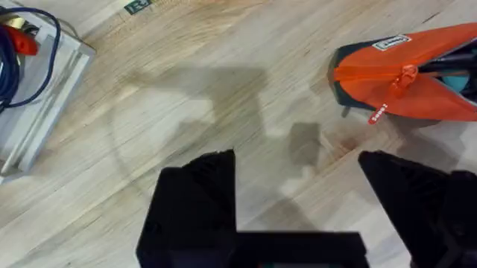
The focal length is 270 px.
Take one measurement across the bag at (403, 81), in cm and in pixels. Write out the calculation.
Actual size ≈ 9.6 cm
Edge pixels: (402, 35), (405, 115)
Size in pixels = sqrt((405 - 402)^2 + (115 - 35)^2) = 80 px
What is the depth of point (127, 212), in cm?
35.8
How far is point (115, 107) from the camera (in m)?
0.34
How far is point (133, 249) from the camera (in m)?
0.36
